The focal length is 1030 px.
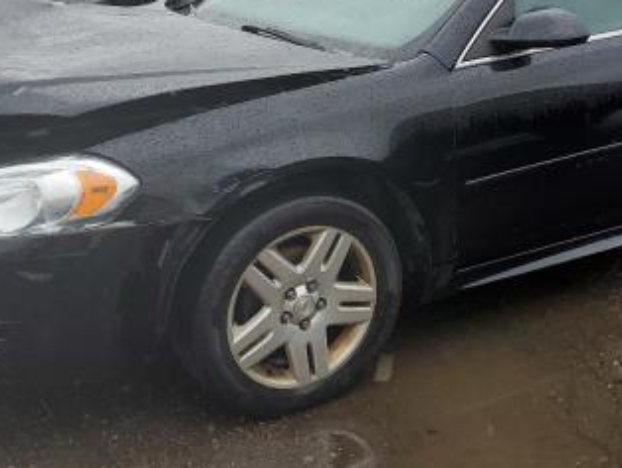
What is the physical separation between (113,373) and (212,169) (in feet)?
2.41

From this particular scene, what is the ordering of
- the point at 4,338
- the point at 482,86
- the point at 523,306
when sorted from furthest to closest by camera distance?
1. the point at 523,306
2. the point at 482,86
3. the point at 4,338

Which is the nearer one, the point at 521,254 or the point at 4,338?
the point at 4,338

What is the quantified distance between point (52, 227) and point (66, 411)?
0.79 meters

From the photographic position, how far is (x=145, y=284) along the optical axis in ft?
9.64

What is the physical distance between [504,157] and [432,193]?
31 cm

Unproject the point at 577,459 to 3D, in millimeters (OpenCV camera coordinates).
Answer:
(786, 662, 3030)

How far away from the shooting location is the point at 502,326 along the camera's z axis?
12.8ft

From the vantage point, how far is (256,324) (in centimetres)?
313

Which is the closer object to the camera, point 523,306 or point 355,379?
point 355,379

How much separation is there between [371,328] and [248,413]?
0.48 metres

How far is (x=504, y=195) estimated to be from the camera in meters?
3.51

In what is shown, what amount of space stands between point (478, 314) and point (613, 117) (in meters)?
0.92

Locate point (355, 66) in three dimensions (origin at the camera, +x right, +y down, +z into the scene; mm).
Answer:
(142, -535, 3261)

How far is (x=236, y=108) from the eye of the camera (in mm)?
3034

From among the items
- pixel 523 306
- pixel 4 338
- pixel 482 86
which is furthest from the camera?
pixel 523 306

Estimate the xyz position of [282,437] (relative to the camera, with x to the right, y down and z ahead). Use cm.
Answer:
(-8, 61, 318)

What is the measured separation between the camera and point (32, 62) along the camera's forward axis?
3.17 m

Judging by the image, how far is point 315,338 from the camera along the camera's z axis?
10.7ft

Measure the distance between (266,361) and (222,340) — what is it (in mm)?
259

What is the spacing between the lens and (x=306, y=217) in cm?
310

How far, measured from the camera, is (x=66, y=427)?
3.27m
